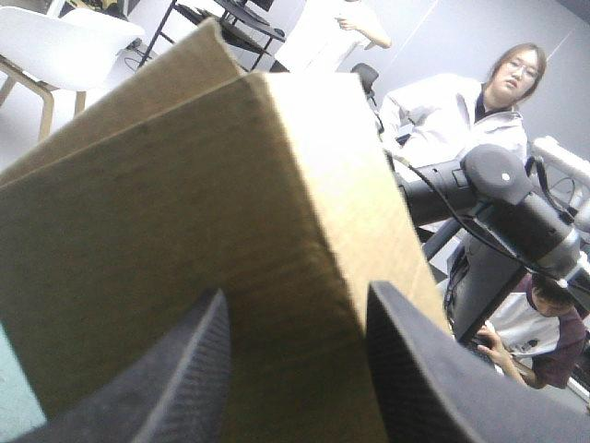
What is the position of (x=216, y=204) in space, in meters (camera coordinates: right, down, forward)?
(-0.019, 0.001, 0.114)

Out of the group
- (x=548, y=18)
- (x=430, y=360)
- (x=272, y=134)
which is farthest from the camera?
(x=548, y=18)

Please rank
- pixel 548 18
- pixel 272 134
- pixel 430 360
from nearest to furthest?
pixel 430 360
pixel 272 134
pixel 548 18

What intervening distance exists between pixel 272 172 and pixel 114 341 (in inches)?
2.60

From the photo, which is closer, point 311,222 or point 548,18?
point 311,222

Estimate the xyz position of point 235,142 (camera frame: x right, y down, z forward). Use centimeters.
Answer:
(-1.4, -1.4, 11.0)

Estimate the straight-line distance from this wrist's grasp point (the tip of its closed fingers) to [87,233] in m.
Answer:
0.060

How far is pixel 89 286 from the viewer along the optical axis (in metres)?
0.126

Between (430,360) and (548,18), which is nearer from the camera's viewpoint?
(430,360)

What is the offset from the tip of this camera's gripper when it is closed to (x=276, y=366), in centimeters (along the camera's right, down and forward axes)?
(-0.6, 1.3, 0.1)

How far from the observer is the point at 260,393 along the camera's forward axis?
123 millimetres

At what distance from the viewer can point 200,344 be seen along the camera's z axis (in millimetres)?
91

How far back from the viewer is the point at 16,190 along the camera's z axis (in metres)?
0.124

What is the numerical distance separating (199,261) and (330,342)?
0.130ft

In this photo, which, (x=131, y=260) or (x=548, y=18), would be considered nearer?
(x=131, y=260)

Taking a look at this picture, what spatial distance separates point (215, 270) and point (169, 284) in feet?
0.045

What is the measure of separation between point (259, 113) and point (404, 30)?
3.151m

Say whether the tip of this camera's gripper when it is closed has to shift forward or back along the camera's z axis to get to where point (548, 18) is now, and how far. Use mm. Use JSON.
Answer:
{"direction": "forward", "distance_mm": 2666}

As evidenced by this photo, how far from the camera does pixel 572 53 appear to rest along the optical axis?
109.12 inches

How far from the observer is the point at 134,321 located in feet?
0.410

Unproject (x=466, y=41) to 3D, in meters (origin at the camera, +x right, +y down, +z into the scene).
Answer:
(1.105, -0.995, 2.897)

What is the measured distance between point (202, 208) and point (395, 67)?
3.106 meters

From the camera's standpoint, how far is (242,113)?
10.8 cm

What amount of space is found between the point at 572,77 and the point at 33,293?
3.277 meters

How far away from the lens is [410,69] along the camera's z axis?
2992mm

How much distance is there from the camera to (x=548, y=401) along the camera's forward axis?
0.214ft

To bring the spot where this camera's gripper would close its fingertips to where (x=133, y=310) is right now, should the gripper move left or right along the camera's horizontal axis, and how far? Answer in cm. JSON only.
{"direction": "left", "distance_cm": 4.4}
